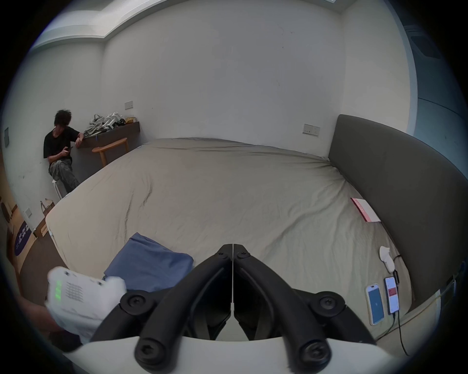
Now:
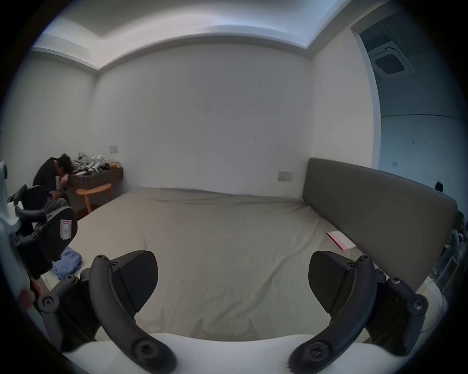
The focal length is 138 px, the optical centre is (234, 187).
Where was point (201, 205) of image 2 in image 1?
[217, 152]
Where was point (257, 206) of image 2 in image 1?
[277, 157]
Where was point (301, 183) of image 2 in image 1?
[328, 142]
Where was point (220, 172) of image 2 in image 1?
[240, 121]
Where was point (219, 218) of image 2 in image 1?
[234, 165]
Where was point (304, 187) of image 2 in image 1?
[331, 146]
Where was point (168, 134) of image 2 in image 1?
[184, 82]
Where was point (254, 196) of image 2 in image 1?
[276, 148]
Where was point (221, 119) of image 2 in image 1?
[242, 65]
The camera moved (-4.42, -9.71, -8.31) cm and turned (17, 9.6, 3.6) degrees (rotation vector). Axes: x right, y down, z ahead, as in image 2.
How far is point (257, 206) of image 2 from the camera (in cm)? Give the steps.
In image 1: (277, 157)
Lens distortion: small
Corrected for the turn = (277, 157) rotated by (-17, -9.6, -3.6) degrees = (251, 197)
Shift in y = 197 - 206 = -9 px, too small to triangulate
Depth ≈ 123.6 cm
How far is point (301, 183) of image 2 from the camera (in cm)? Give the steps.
In image 1: (328, 142)
Lens distortion: too large to triangulate
Depth ≈ 149.8 cm
